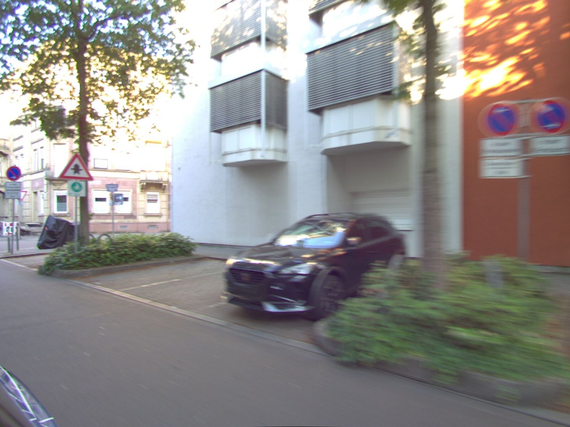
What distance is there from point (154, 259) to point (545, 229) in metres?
10.6

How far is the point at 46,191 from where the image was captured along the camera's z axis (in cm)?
2891

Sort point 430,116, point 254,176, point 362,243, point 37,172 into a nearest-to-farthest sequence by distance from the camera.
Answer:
point 430,116
point 362,243
point 254,176
point 37,172

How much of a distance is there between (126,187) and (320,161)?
77.7 ft

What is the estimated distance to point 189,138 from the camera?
16778 millimetres

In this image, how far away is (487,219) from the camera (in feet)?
29.2

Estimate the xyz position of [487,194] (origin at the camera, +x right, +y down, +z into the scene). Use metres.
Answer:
(5.20, -0.48, 8.91)

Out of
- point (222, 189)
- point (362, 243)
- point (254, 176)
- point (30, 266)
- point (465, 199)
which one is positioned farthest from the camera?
point (254, 176)

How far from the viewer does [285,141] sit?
12975 mm

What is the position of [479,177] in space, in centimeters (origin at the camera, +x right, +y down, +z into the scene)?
(505, -92, 902)

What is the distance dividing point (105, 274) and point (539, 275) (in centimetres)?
950

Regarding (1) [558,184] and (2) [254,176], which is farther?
(2) [254,176]

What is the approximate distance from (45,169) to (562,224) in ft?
107

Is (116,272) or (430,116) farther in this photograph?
(116,272)

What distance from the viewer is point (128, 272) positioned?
9976mm

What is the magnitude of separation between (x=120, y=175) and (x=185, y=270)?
23.5 metres

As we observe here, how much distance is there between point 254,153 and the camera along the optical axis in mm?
12397

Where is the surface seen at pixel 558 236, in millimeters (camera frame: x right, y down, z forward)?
(6333, 520, 7976)

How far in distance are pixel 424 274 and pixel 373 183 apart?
6.89 metres

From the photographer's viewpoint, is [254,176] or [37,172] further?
[37,172]

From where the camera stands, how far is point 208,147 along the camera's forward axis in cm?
1585

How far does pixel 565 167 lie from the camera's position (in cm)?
788

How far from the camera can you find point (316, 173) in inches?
474
